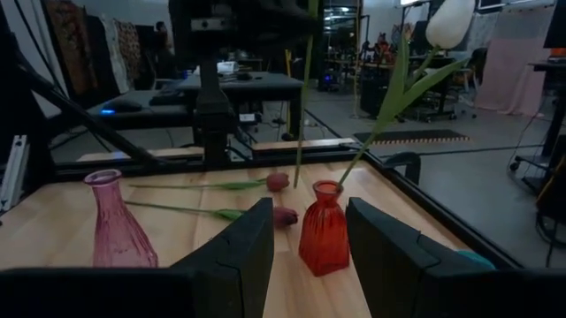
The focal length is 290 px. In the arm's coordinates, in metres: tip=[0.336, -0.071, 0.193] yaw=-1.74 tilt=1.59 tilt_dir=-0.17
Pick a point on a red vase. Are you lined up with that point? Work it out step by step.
Red vase: at (323, 238)
Where the gripper would land if lowered straight down: below the picture
Gap right in the picture ≈ 0.034 m
Gap up in the picture ≈ 0.200 m
Picture right, in the arm's axes = (cos(yaw), sin(yaw)) = (cos(-1.74), sin(-1.74)) = (-0.168, -0.986)
Picture up, in the arm's axes = (-sin(yaw), cos(yaw)) = (0.986, -0.168)
Move = gap right × picture right + gap up × picture up = 0.034 × (-0.168, -0.986) + 0.200 × (0.986, -0.168) = (0.191, -0.067) m
New position = tip + move = (0.336, -0.071) + (0.191, -0.067) = (0.527, -0.138) m
Length of the move = √(0.191² + (-0.067)²) = 0.202 m
Lined up (within 0.02 m)? 0.202 ≥ 0.02, so no
